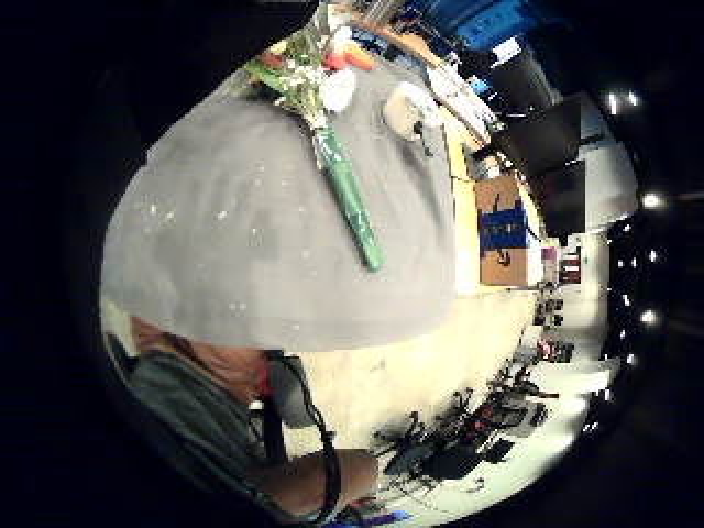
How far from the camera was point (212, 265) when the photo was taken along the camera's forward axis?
0.171 m

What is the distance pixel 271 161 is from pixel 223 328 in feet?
0.789

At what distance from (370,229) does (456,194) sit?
0.400m

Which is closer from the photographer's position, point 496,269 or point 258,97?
point 258,97

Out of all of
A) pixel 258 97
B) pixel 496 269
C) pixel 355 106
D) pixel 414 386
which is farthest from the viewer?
pixel 414 386

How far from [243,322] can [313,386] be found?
3.314 feet

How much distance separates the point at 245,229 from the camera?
0.195m

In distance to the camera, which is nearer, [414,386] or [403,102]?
[403,102]

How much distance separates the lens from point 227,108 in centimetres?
18.5

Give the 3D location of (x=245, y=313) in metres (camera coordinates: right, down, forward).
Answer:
(-0.142, 0.094, 0.184)

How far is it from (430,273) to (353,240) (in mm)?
189

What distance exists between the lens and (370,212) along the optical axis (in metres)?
0.284

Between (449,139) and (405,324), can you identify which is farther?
(449,139)

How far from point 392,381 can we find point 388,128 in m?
1.512

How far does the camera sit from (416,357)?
1134mm

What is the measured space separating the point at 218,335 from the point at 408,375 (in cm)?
145.6

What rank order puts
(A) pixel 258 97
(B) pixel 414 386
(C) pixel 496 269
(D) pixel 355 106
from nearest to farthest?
1. (A) pixel 258 97
2. (D) pixel 355 106
3. (C) pixel 496 269
4. (B) pixel 414 386

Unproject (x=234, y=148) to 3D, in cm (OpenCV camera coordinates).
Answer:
(-17.5, -13.3, 19.2)

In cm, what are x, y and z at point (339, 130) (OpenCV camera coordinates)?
(-2.8, -19.9, 27.4)

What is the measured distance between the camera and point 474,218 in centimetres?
52.0

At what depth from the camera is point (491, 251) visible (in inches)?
18.18

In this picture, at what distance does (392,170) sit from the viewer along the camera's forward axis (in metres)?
0.318

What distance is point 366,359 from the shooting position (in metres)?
0.966
